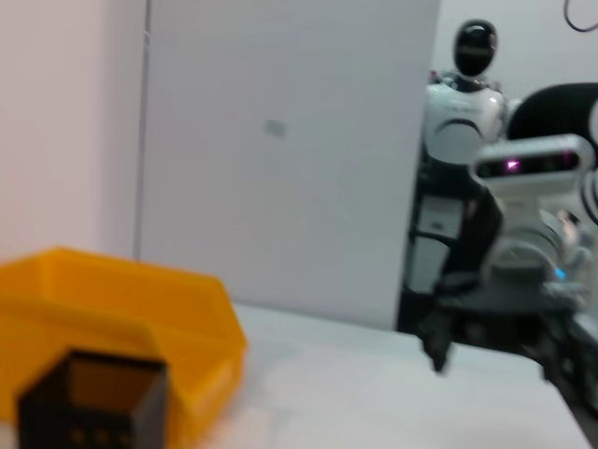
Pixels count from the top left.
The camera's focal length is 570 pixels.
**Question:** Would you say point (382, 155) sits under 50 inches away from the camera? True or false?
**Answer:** True

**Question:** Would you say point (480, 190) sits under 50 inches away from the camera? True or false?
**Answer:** False

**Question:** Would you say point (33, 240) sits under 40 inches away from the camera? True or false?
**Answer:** True

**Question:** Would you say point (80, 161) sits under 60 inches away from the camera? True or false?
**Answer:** True

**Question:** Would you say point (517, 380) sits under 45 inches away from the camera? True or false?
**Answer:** True

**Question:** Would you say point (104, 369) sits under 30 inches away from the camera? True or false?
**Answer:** True

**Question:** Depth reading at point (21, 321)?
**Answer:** 17.6 inches

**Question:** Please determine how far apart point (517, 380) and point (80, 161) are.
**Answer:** 23.2 inches

